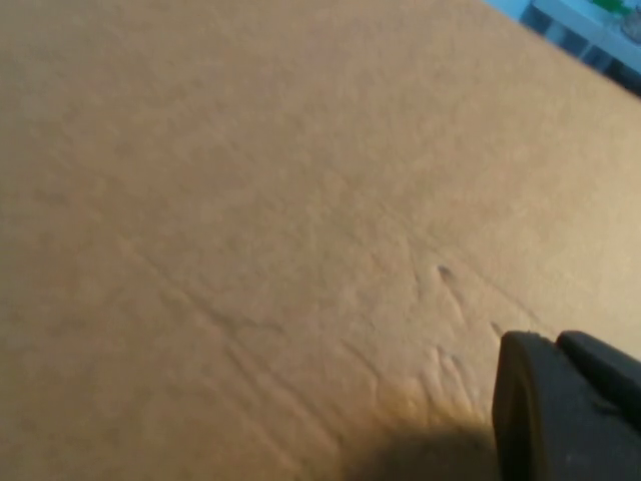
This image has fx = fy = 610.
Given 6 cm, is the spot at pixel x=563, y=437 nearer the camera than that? Nope
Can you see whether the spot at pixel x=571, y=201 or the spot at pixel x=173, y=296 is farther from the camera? The spot at pixel x=571, y=201.
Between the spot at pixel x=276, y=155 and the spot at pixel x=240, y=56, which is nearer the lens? The spot at pixel x=276, y=155, it seems.
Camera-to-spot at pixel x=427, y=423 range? That's 14.6 cm.
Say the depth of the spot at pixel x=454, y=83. Its depth is about 24.5 cm.
